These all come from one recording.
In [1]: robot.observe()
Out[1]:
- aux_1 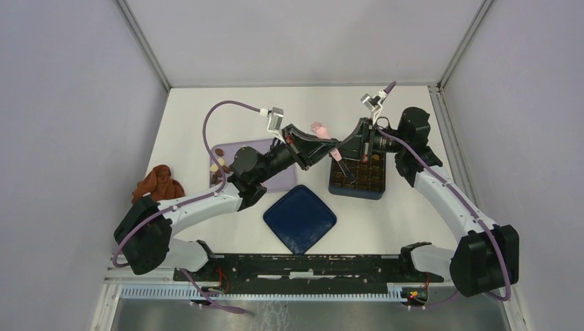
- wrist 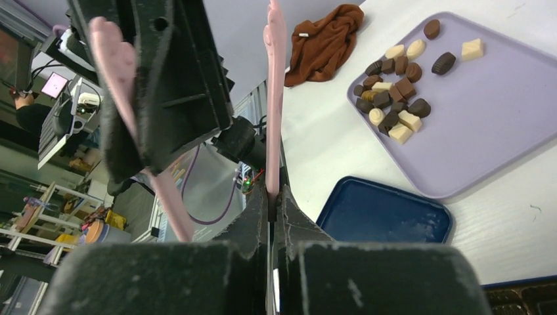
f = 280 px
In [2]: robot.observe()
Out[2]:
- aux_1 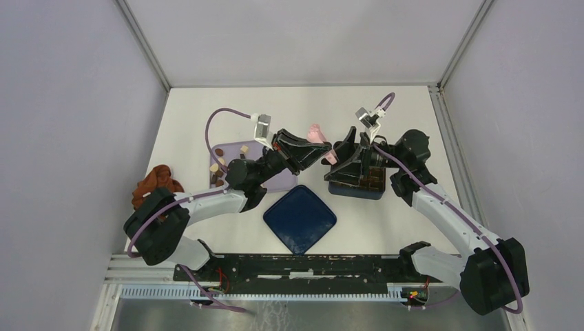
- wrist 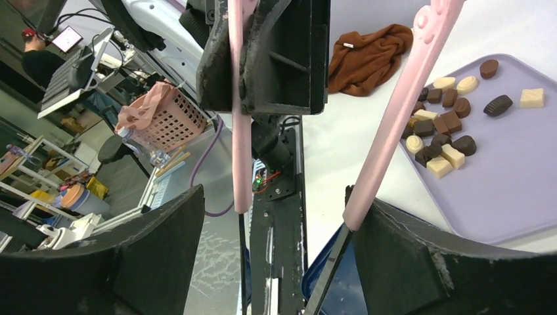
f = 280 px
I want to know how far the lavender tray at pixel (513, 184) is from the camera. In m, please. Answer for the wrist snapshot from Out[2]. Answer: 0.359 m from the camera.
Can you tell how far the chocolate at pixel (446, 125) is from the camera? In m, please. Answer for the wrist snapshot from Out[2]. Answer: About 0.447 m from the camera.
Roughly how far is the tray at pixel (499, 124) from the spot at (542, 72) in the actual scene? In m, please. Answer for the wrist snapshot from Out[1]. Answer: Straight line: 0.080 m.
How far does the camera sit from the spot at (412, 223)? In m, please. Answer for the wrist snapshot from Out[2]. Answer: It's about 0.093 m away.
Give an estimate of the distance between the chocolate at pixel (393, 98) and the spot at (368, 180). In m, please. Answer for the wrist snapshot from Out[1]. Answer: Around 0.151 m.
